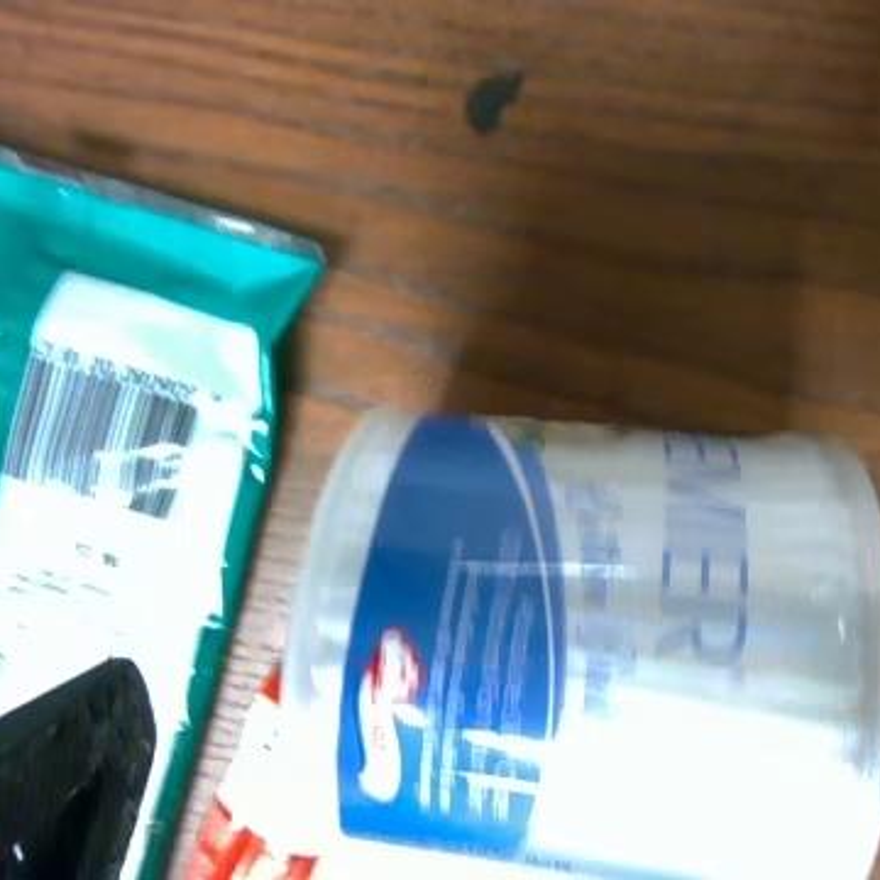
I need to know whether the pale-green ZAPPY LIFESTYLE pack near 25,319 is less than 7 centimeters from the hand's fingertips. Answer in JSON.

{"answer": false}

